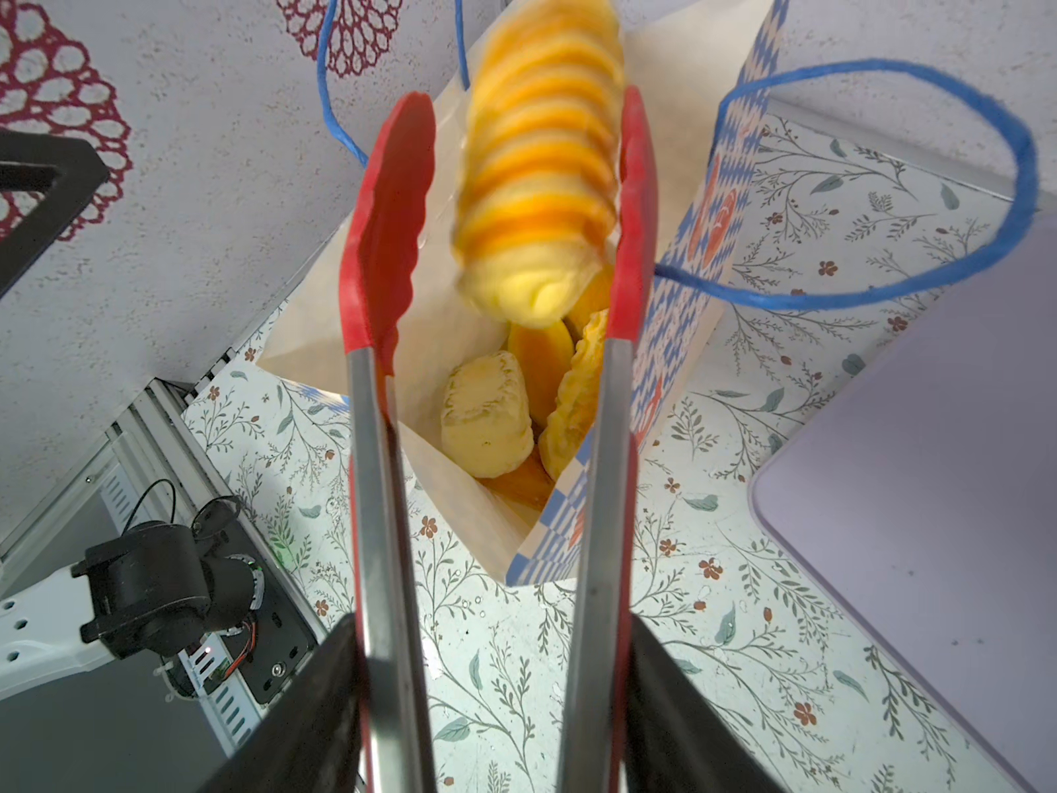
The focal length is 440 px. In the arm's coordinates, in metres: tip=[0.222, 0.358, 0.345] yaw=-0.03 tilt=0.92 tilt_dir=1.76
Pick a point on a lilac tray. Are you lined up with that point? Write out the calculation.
Lilac tray: pixel (961, 480)
Spot straight below the gripper: (593, 608)
Error right in the image ≈ 0.291 m
Error up in the image ≈ 0.083 m
Image right, in the arm's axes = (cos(yaw), sin(yaw)) = (cos(-0.03), sin(-0.03)) = (1.000, -0.030)
Image up, in the arm's axes = (-sin(yaw), cos(yaw)) = (0.030, 1.000)
Move = error right × image right + error up × image up = 0.291 × (1.000, -0.030) + 0.083 × (0.030, 1.000) = (0.293, 0.074) m
Goal = tip + move = (0.222, 0.358) + (0.293, 0.074) = (0.515, 0.432) m
Distance to move = √(0.293² + 0.074²) = 0.302 m
Lined up (within 0.02 m)? 0.302 ≥ 0.02, so no
